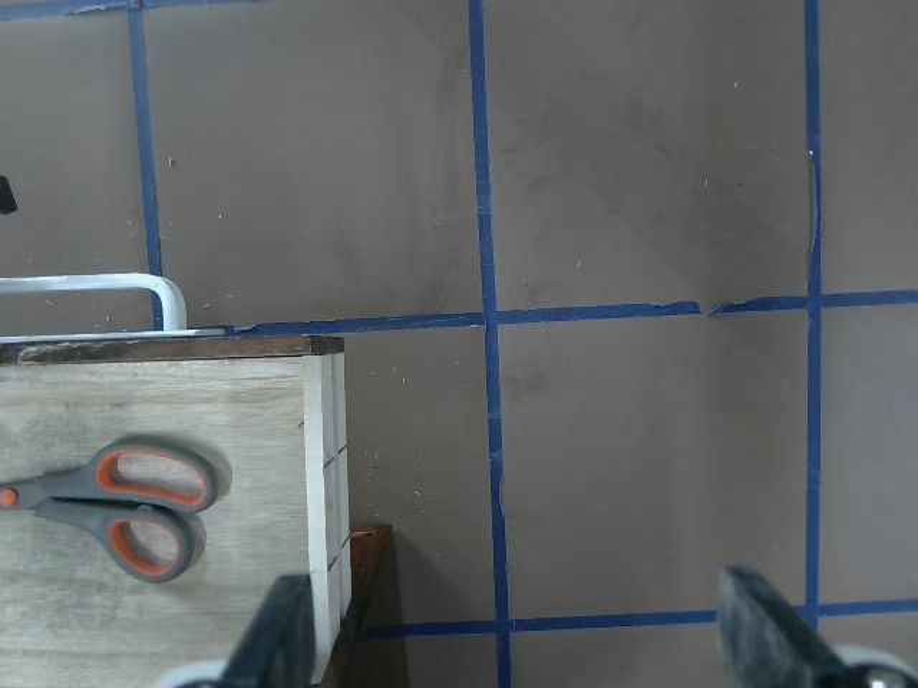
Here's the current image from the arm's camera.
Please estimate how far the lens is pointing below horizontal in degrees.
85

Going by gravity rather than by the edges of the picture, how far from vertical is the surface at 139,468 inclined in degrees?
84

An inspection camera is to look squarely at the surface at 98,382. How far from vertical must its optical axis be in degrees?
2

